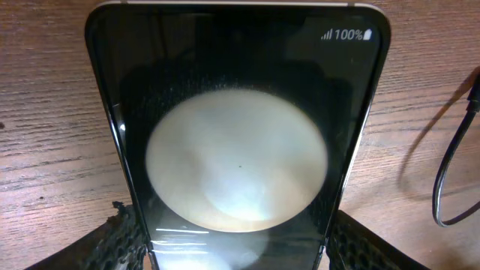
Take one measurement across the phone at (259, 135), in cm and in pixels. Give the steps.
True size ≈ 7.2 cm
Opposite edges: (113, 135), (360, 135)
Apparent size = 360 - 113 = 247 px
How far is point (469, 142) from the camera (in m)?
0.199
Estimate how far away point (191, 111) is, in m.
0.066
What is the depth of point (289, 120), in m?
0.068
